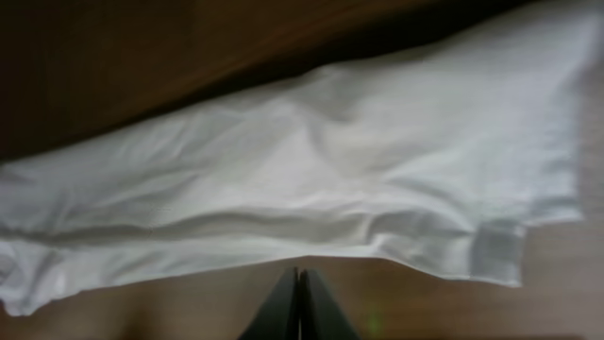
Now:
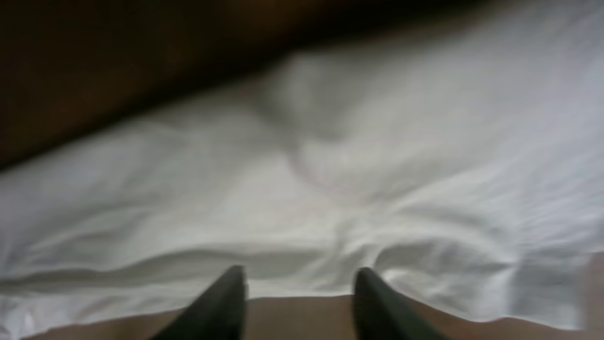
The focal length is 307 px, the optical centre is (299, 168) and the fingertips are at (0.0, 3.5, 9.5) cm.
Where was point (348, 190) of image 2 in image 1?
[351, 164]
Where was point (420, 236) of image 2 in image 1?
[403, 206]
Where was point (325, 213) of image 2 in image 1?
[332, 183]
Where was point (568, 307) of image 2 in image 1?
[511, 265]
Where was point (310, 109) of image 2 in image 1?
[329, 99]
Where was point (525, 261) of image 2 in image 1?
[480, 230]
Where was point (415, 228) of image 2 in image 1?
[400, 198]
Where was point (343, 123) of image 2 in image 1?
[349, 111]
